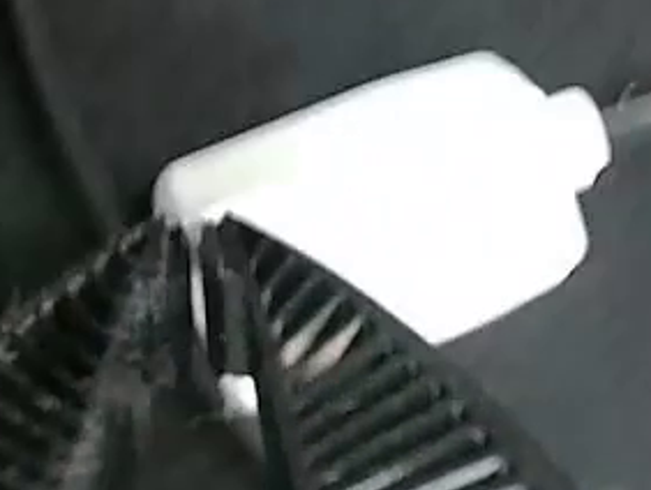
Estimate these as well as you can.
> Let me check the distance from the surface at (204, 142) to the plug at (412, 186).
1.1 inches
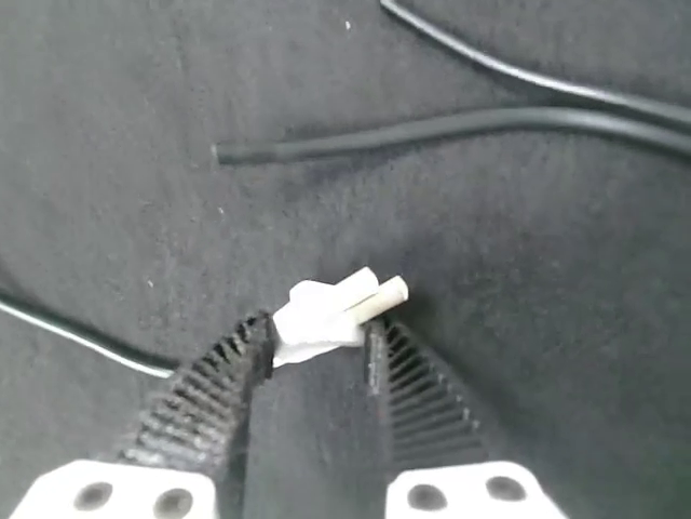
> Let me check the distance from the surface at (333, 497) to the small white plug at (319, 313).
2.1 inches
